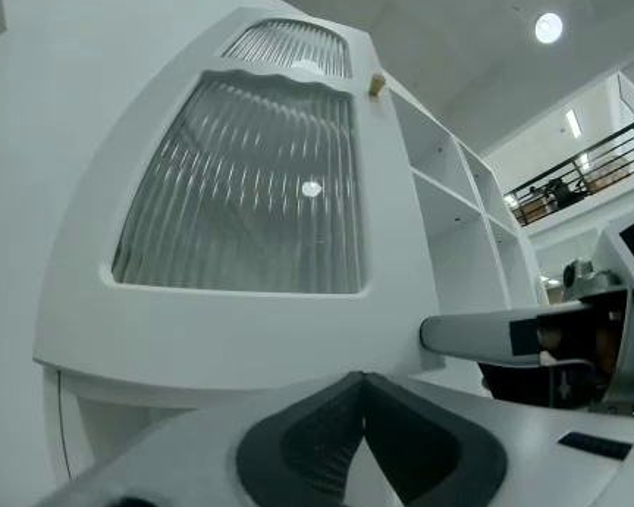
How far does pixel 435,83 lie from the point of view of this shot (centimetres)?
Looks like 332.7 centimetres.
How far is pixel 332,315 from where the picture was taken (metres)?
The depth is 0.141 metres.
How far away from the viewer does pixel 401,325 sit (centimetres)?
14.5 centimetres.
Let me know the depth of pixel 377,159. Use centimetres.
Roughly 20.0 centimetres.
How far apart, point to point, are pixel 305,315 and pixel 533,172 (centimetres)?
Looks like 602.7 centimetres.
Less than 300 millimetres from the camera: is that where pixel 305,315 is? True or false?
True.
